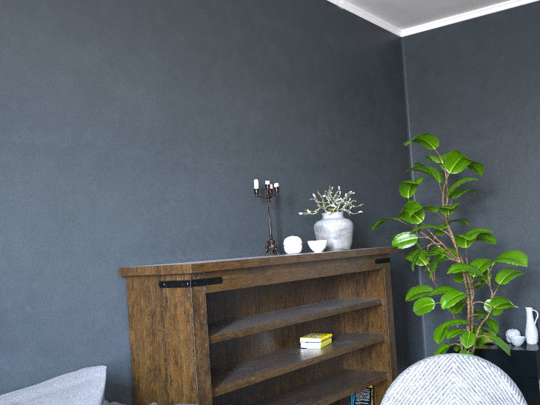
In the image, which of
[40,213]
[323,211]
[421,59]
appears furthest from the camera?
[421,59]

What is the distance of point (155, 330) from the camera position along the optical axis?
287cm

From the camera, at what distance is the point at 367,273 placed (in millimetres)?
4275

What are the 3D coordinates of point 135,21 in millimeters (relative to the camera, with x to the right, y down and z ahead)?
(-650, -879, 3226)

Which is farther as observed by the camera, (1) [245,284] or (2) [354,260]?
(2) [354,260]

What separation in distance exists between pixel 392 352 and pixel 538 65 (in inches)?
98.6

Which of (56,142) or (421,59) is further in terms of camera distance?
(421,59)

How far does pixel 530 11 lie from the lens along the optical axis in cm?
505

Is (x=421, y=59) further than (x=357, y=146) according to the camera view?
Yes

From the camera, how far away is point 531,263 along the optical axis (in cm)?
500

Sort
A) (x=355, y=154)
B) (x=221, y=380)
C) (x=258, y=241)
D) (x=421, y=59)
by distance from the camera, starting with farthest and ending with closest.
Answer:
(x=421, y=59)
(x=355, y=154)
(x=258, y=241)
(x=221, y=380)

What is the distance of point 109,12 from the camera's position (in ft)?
10.2

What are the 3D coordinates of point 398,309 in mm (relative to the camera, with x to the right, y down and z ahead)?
(1027, 850, 5199)

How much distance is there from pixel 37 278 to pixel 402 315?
3328 millimetres

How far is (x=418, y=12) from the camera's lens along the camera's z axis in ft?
17.3

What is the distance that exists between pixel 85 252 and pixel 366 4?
10.4 ft

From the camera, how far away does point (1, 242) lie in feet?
8.34

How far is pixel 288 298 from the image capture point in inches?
155

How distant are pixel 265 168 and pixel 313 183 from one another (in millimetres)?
527

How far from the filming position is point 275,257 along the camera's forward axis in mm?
3159

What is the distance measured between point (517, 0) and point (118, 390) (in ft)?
13.6

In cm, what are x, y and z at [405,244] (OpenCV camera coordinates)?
(92, 29, 447)

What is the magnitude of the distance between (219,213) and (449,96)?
271 centimetres
